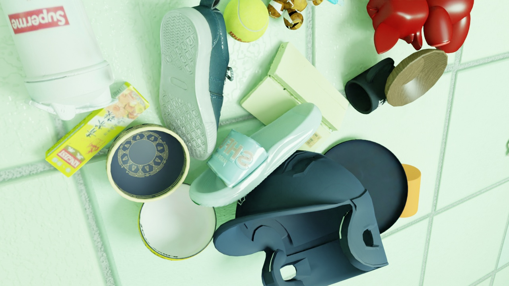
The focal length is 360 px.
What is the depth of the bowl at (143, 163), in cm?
52.6
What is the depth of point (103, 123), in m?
0.483
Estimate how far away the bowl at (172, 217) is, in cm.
57.2
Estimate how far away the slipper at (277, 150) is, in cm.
56.0
